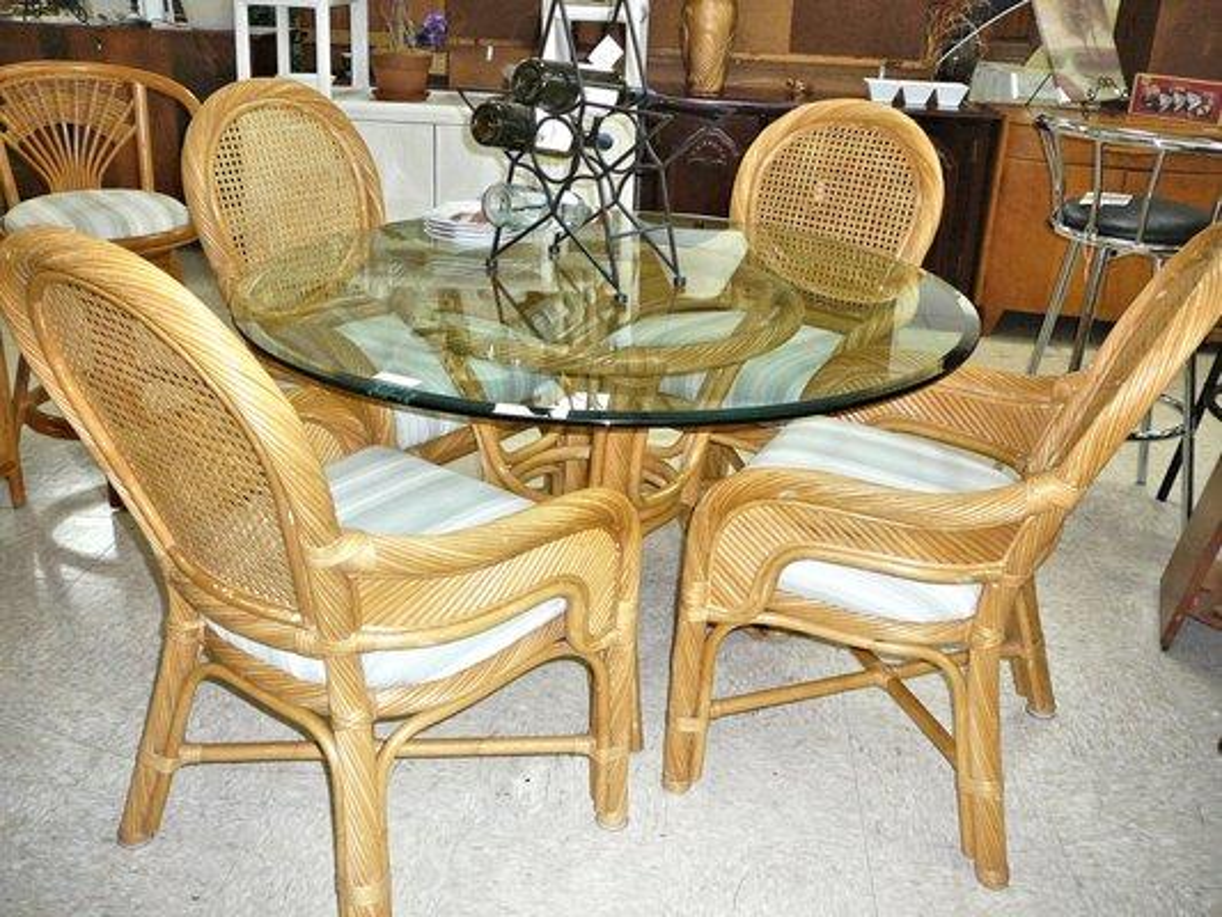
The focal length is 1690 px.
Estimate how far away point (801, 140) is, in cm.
348.2
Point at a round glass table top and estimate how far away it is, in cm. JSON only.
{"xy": [597, 335], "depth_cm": 267.7}
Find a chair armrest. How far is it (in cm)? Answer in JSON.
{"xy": [854, 533], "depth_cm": 254.1}
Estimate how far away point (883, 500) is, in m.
2.439
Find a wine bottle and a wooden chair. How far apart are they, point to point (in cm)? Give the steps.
Wine bottle: at (565, 85), depth ≈ 282.4 cm
Wooden chair: at (290, 198), depth ≈ 325.9 cm
Offset across the image ≈ 55.6 cm
Depth offset = 325.9 - 282.4 = 43.5 cm
Total distance = √(offset across the image² + depth offset²) = √(55.6² + 43.5²) = 70.6 cm
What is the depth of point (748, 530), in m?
2.597
